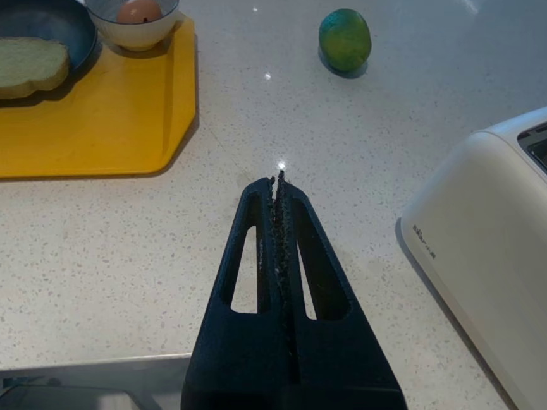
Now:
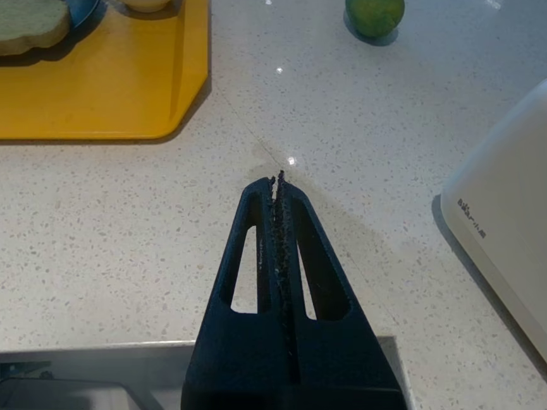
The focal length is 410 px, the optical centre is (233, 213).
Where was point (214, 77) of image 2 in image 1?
[201, 112]
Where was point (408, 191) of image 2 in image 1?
[374, 214]
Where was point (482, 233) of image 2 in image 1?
[432, 254]
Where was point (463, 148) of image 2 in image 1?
[424, 173]
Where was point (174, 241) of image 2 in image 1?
[169, 266]
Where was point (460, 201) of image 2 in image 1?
[415, 227]
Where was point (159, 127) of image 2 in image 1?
[153, 161]
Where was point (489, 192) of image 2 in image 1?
[436, 222]
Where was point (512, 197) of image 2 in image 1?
[453, 226]
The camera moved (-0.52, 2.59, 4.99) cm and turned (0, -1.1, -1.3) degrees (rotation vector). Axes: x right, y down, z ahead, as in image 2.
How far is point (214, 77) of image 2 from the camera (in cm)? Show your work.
Same point in image 1: (201, 112)
Lens distortion: small
Without the rotation = (201, 112) rotated by (0, 1.1, 1.3) degrees = (211, 112)
Parallax in y = 112 − 77 = 35 px
Pixels from centre = 112 − 213 = -101 px
Depth = (focal length × move down − pixels from centre × move ahead) / parallax = (410 × 2.59 − (-101) × 4.99) / 35 = (1061.9 − (-503.99)) / 35 = 1565.89 / 35 = 44.7 cm
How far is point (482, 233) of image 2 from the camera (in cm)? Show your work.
Same point in image 1: (432, 254)
Lens distortion: small
Without the rotation = (432, 254) rotated by (0, 1.1, 1.3) degrees = (441, 259)
Parallax in x = 441 − 482 = -41 px
Pixels from centre = 441 − 233 = 208 px
Depth = (focal length × move right − pixels from centre × move ahead) / parallax = (410 × (-0.52) − 208 × 4.99) / (-41) = (-213.2 − 1037.92) / (-41) = -1251.12 / (-41) = 30.5 cm
